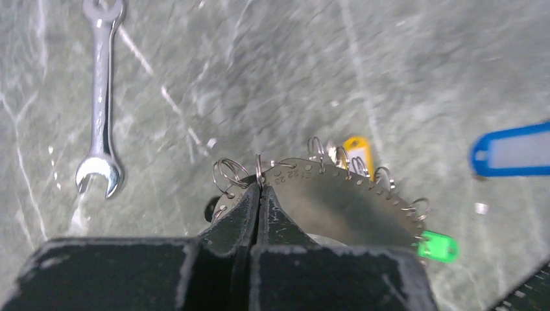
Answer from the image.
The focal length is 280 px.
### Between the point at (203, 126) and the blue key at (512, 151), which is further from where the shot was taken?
The point at (203, 126)

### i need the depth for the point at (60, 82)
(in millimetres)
Approx. 228 mm

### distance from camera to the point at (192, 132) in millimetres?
Approx. 233 mm

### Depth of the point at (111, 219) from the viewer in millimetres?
Approx. 223 mm

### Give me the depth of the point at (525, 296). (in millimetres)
Approx. 244 mm

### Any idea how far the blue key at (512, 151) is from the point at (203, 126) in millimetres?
Approx. 200 mm

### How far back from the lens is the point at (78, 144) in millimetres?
Approx. 225 mm

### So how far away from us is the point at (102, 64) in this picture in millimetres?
Approx. 229 mm

